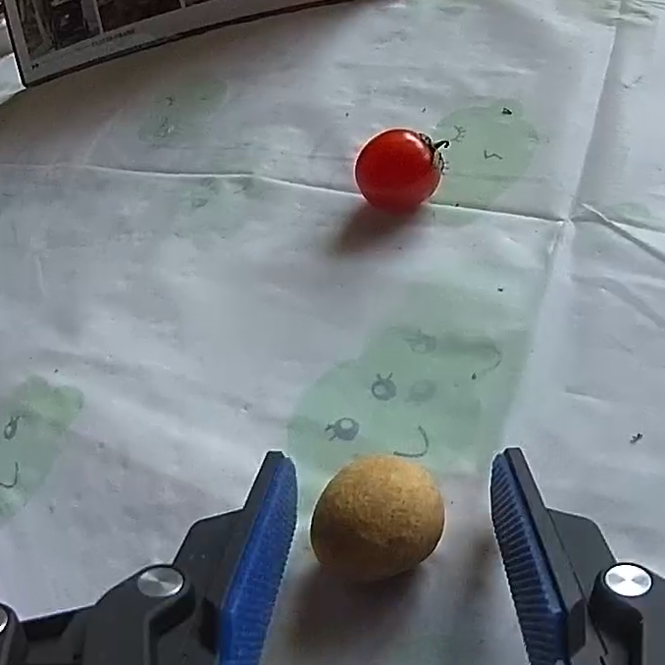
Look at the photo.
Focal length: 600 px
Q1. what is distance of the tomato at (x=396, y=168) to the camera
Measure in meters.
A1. About 0.186 meters.

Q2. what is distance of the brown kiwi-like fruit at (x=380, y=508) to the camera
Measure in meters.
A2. About 0.112 meters.

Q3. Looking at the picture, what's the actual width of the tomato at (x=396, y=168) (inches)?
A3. Close to 1.1 inches.

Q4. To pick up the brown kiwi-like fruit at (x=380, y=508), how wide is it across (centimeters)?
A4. Best guess: 2.6 centimeters.

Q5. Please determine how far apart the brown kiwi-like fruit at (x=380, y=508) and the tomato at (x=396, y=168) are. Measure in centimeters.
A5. Roughly 11.1 centimeters.

